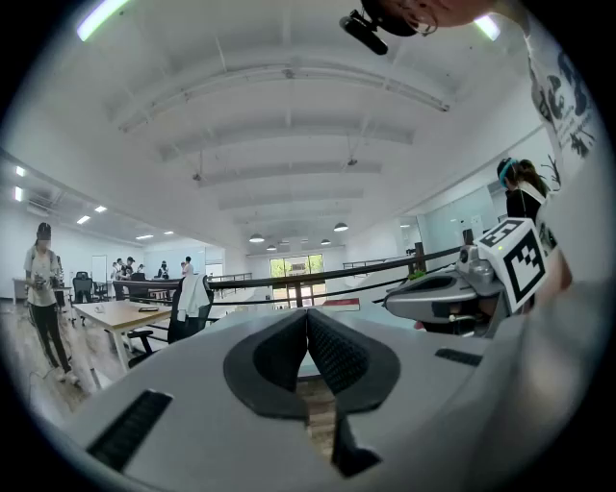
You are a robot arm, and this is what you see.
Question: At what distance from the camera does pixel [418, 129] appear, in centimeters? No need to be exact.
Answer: 239 centimeters.

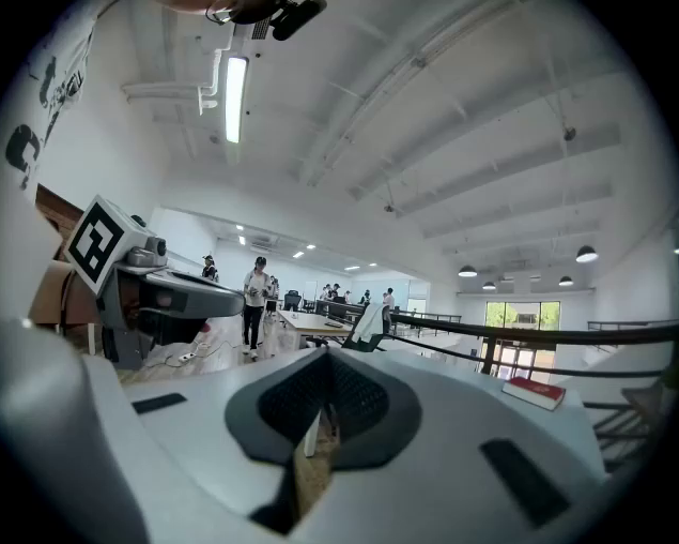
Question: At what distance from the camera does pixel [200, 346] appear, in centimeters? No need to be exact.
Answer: 185 centimeters.

